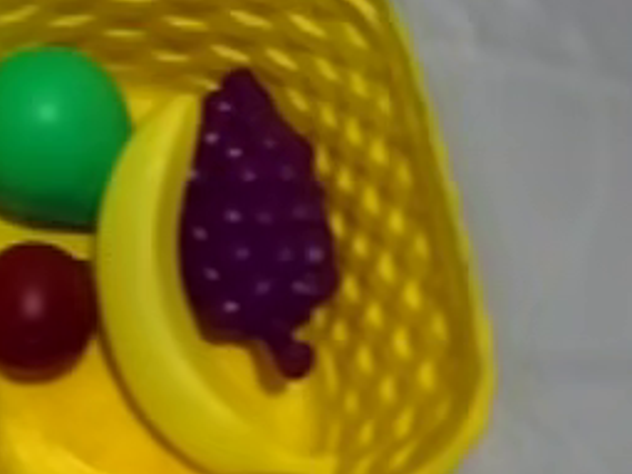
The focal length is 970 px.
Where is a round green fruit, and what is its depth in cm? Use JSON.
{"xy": [48, 135], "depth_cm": 33.2}
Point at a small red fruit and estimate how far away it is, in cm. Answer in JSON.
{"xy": [35, 306], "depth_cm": 32.3}
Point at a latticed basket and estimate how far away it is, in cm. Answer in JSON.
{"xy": [452, 361], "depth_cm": 31.2}
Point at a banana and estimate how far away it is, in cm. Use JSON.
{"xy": [164, 336], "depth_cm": 33.6}
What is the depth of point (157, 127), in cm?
34.6
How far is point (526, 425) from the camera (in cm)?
40.1
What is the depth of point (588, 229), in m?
0.443
